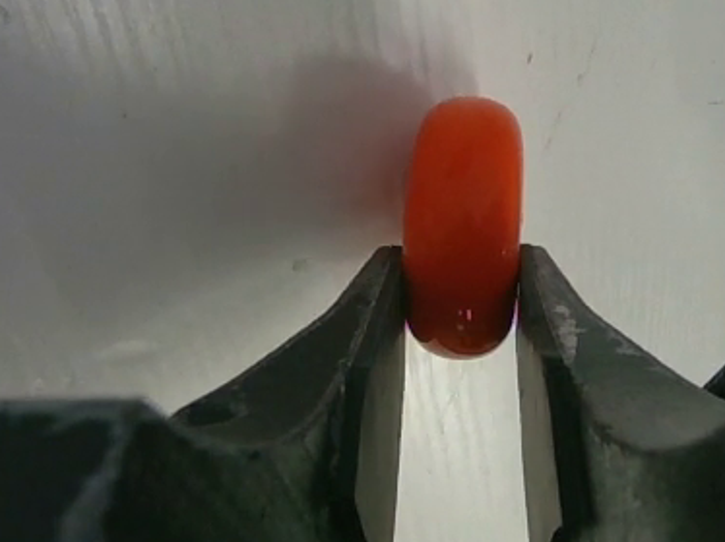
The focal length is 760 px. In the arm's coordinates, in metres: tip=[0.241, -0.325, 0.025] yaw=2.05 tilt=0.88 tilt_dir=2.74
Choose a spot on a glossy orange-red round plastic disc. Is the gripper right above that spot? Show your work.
Glossy orange-red round plastic disc: pixel (466, 180)
Spot straight below the gripper: (399, 232)
Gap right in the picture ≈ -0.011 m (as if seen from straight overhead; perspective puts the point's pixel right of the landing spot)
Gap up in the picture ≈ 0.025 m
Picture right, in the arm's axes = (cos(yaw), sin(yaw)) = (cos(2.05), sin(2.05)) = (-0.461, 0.887)
Picture up, in the arm's axes = (-sin(yaw), cos(yaw)) = (-0.887, -0.461)
Move = gap right * picture right + gap up * picture up = -0.011 * (-0.461, 0.887) + 0.025 * (-0.887, -0.461) = (-0.017, -0.021) m
Goal = tip + move = (0.241, -0.325) + (-0.017, -0.021) = (0.224, -0.346) m
Length of the move = sqrt((-0.017)^2 + (-0.021)^2) = 0.027 m
Lined up (within 0.02 m)? 0.027 >= 0.02, so no
